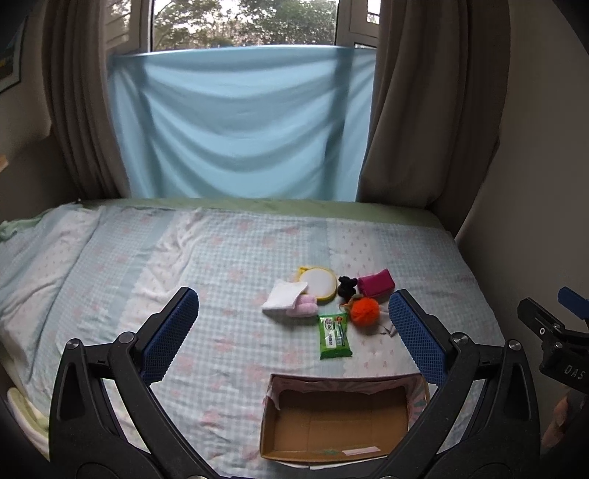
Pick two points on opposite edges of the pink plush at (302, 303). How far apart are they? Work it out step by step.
Real span ~ 5.5 cm
Edges: (302, 294), (302, 317)
Span in the image = 317 - 294 = 23 px
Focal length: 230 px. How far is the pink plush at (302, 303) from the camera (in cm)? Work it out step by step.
Depth = focal length * real span / span in the image = 230 * 5.5 / 23 = 55.0 cm
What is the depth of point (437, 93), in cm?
56.4
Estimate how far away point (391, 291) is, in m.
0.589
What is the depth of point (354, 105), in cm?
84.5
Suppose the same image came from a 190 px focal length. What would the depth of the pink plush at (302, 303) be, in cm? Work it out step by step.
Depth = focal length * real span / span in the image = 190 * 5.5 / 23 = 45.4 cm
